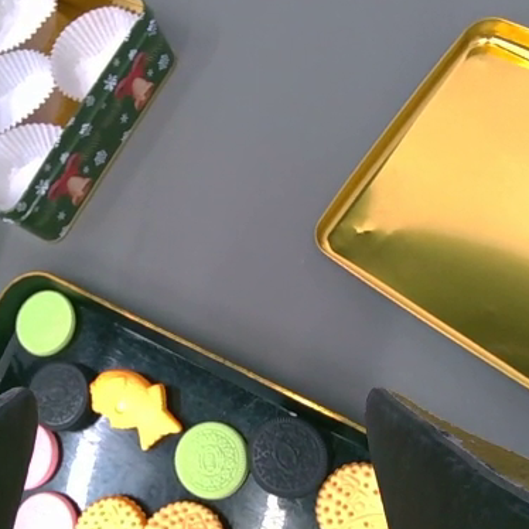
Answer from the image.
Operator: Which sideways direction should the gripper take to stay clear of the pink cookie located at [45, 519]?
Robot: right
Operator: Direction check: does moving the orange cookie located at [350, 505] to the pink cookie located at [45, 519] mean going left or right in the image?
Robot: left
